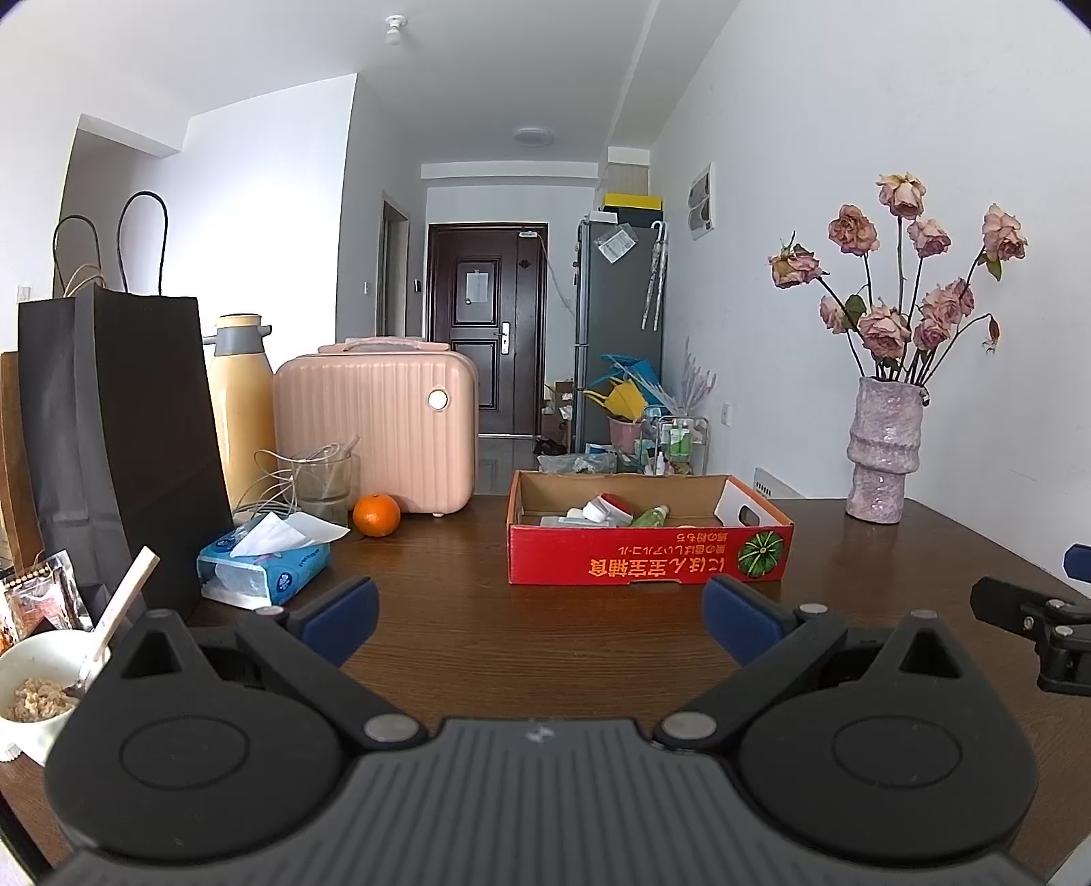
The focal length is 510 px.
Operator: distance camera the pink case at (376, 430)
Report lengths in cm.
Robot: 68.7 cm
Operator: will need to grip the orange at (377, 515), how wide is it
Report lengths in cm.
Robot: 6.5 cm
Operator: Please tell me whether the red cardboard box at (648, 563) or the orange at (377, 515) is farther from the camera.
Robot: the orange
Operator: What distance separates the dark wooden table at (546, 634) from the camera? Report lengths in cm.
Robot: 44.9 cm
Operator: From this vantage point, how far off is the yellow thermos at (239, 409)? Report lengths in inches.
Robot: 26.8 in
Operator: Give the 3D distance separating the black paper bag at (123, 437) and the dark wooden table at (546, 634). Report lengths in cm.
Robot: 42.0 cm
